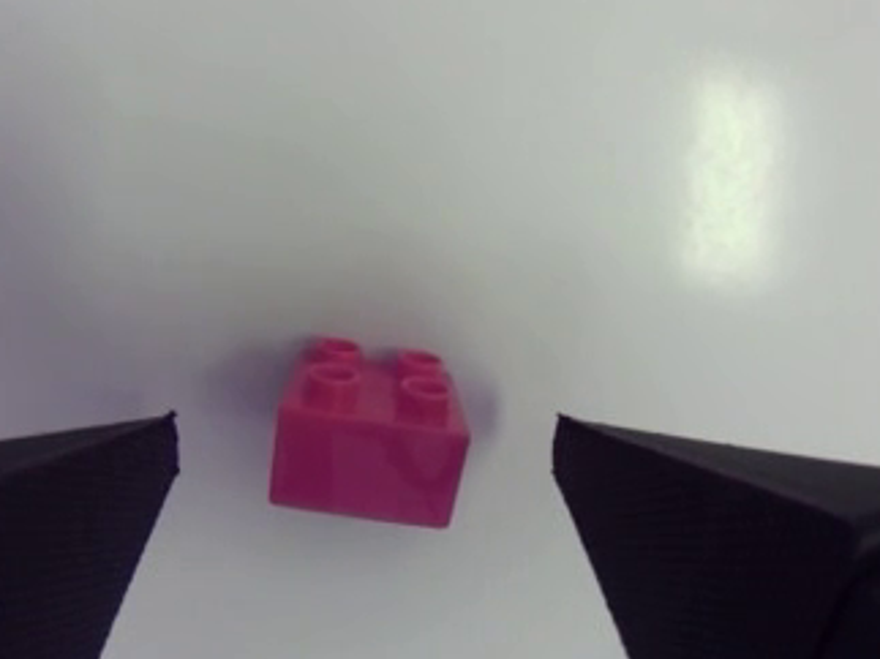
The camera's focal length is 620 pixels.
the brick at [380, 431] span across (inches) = 1.1
